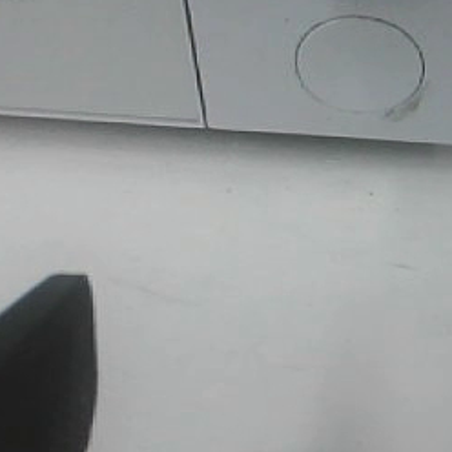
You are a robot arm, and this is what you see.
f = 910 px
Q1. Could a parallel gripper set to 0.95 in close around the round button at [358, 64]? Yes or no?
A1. No.

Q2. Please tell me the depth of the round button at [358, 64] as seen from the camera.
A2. The depth is 24.9 cm.

